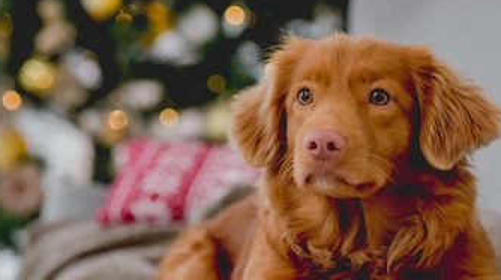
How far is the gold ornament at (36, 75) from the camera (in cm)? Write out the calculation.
Opposite edges: (18, 76), (55, 76)
Physical span ≈ 12.4 cm
Span in pixels = 55 - 18 = 37 px
Focal length ≈ 1190 px
Distance = focal length · physical span / span in pixels = 1190 · 12.4 / 37 = 398.8 cm
